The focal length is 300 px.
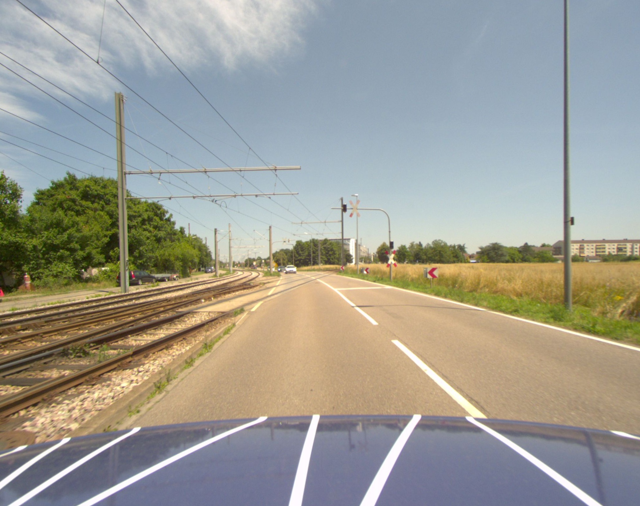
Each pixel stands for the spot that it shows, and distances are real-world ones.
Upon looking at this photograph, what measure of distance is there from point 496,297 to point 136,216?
38878 millimetres

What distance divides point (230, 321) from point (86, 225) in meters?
30.6

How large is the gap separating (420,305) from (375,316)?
2.81 metres

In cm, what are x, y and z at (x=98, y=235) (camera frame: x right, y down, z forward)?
(-2256, -175, 3030)

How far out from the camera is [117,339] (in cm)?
673

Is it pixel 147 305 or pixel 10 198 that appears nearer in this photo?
pixel 147 305

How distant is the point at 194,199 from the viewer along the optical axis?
728 inches

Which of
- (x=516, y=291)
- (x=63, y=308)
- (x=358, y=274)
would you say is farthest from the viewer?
(x=358, y=274)

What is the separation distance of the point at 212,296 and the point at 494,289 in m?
13.3

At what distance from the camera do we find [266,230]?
4620cm

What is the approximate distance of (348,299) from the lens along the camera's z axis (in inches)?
504

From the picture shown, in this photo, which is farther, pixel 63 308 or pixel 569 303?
pixel 63 308

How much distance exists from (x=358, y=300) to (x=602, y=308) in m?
7.37

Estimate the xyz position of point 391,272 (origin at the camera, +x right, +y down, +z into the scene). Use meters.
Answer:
(6.11, 1.72, 25.78)

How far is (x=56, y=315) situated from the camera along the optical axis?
11412 millimetres

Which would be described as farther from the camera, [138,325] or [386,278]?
[386,278]

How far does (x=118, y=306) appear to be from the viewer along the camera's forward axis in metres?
13.3

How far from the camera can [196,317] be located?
379 inches

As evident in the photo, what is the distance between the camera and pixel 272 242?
1812 inches

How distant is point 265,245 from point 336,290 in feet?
172

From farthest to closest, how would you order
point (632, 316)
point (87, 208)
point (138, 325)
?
point (87, 208), point (138, 325), point (632, 316)

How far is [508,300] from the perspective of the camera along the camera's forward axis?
10.4 metres

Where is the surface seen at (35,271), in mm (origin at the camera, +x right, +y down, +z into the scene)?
(-21319, 1386, 22083)
